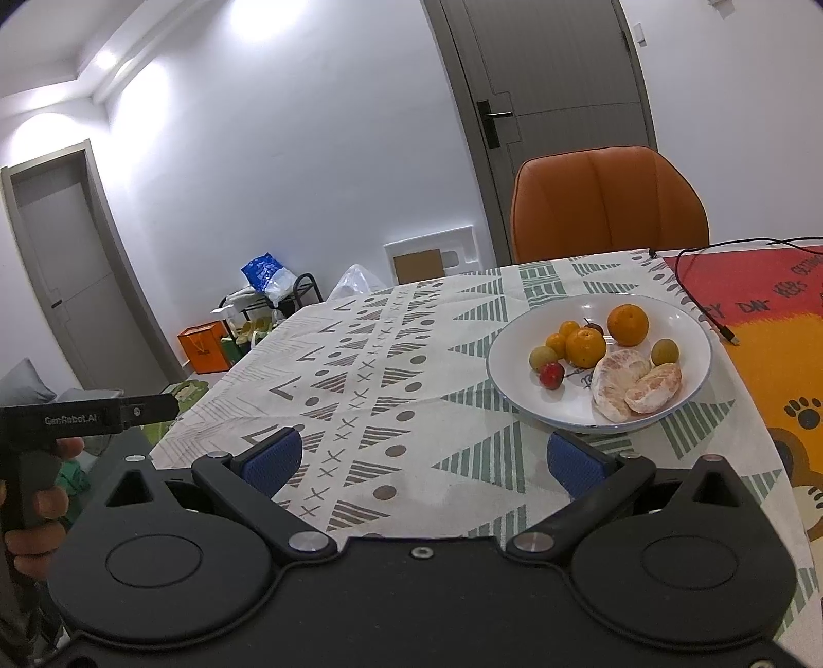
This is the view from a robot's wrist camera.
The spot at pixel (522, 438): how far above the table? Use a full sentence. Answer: Measured up from the table, the spot at pixel (522, 438) is at 0.0 centimeters.
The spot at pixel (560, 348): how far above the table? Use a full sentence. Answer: Relative to the table, the height of the spot at pixel (560, 348) is 2.1 centimeters.
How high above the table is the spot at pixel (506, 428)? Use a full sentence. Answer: The spot at pixel (506, 428) is 0.0 centimeters above the table.
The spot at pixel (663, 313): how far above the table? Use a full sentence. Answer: The spot at pixel (663, 313) is 3.3 centimeters above the table.
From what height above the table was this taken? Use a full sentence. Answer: The lens's height over the table is 22.7 centimeters.
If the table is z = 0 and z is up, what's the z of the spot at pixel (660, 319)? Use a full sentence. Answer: Measured up from the table, the spot at pixel (660, 319) is at 2.8 centimeters.
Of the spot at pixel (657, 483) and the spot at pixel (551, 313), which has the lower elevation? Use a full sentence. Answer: Of the spot at pixel (657, 483) and the spot at pixel (551, 313), the spot at pixel (551, 313) is lower.
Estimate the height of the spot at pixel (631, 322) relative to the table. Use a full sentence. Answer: Measured up from the table, the spot at pixel (631, 322) is at 3.4 centimeters.
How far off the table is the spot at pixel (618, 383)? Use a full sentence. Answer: Measured up from the table, the spot at pixel (618, 383) is at 2.1 centimeters.
